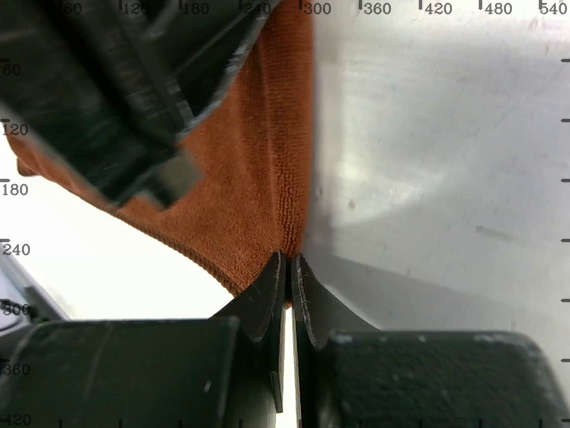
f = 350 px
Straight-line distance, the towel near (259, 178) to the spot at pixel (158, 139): 7.7 cm.
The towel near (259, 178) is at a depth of 13.7 cm.
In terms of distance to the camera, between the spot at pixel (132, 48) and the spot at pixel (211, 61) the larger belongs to the spot at pixel (211, 61).
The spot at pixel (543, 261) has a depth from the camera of 9.9 cm.
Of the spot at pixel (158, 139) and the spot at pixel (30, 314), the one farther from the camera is the spot at pixel (30, 314).
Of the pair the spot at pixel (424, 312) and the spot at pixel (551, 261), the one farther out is the spot at pixel (424, 312).
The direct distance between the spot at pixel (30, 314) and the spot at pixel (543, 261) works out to 59.1 cm.
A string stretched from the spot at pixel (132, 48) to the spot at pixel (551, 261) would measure 11.4 cm.
